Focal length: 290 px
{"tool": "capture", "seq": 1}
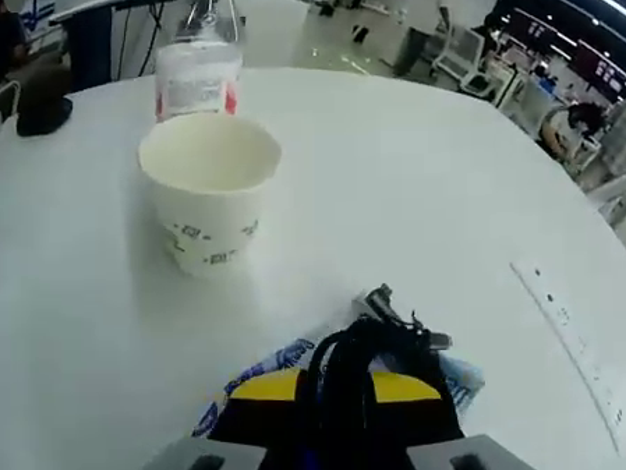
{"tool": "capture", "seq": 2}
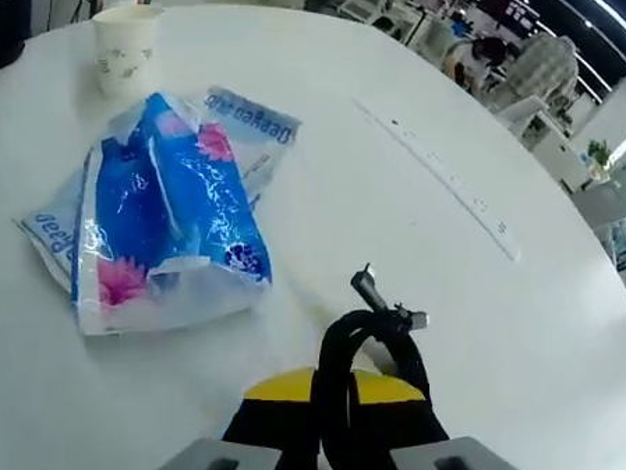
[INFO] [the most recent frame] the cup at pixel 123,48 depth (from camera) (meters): 0.18
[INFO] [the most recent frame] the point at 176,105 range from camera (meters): 0.17
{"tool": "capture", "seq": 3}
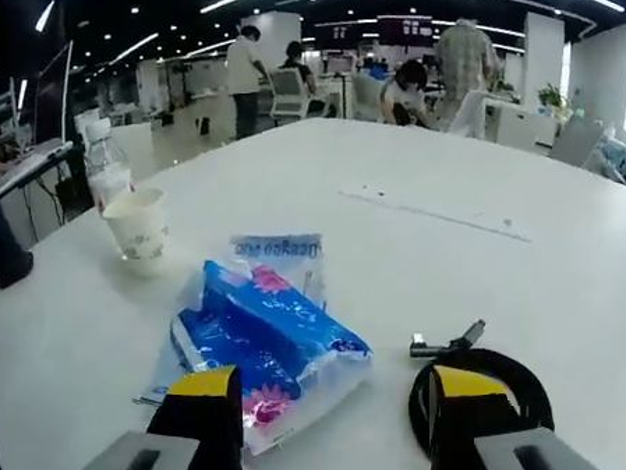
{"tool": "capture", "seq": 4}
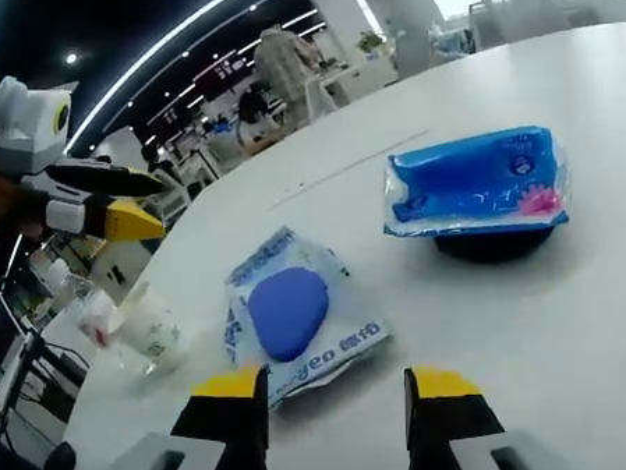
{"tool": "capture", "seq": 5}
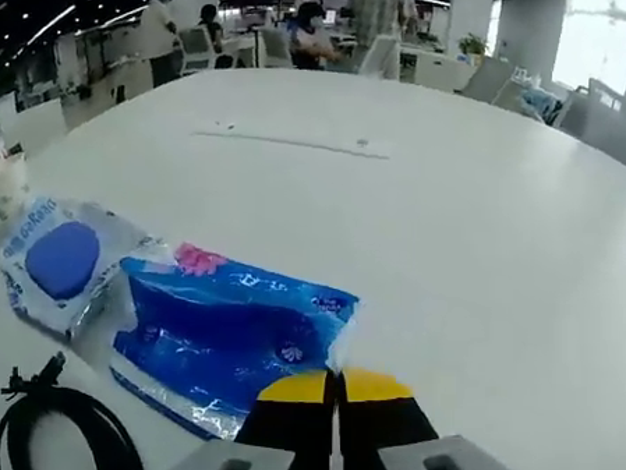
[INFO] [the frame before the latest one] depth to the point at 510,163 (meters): 0.17
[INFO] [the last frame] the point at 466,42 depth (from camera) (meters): 2.42
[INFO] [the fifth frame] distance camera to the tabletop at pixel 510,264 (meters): 0.21
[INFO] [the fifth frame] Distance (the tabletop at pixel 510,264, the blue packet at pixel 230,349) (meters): 0.22
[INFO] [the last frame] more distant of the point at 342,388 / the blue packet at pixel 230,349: blue packet at pixel 230,349
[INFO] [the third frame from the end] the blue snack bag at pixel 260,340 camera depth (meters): 0.17
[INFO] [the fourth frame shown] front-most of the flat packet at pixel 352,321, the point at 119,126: flat packet at pixel 352,321
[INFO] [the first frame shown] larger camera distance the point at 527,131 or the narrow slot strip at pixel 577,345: point at 527,131
